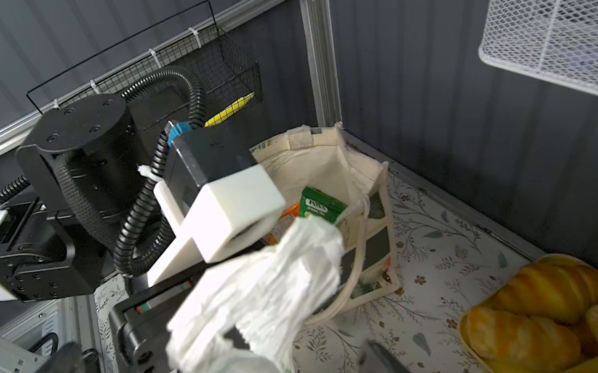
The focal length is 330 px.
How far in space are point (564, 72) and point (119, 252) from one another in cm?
39.7

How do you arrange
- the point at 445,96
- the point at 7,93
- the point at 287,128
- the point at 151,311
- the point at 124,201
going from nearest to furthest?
the point at 151,311, the point at 124,201, the point at 7,93, the point at 445,96, the point at 287,128

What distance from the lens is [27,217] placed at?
222mm

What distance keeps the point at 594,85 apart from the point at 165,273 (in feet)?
1.239

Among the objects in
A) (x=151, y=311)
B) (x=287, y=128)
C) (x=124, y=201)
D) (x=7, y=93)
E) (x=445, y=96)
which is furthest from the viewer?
(x=287, y=128)

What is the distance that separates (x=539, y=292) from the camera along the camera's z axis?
54.9cm

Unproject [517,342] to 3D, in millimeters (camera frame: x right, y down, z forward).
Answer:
(268, 185, 513)

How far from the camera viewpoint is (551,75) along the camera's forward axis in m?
0.360

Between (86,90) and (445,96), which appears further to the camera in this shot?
(445,96)

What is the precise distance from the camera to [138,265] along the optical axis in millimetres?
184

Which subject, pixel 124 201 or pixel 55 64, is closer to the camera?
pixel 124 201

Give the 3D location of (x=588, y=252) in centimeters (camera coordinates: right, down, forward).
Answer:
(40.9, 8.8, 60.3)

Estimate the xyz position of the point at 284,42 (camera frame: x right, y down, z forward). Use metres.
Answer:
(-0.040, -0.309, 0.760)

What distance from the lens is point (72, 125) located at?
6.84 inches

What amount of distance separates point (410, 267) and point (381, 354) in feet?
1.928

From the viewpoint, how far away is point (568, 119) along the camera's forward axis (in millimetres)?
518

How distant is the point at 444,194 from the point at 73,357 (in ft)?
2.472

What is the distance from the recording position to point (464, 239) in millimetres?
670

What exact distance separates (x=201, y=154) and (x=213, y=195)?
0.056 feet

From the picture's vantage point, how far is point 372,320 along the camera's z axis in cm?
59.5

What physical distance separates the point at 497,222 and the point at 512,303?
19.1 cm

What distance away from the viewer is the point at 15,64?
0.460 meters

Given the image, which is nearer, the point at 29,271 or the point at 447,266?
the point at 29,271
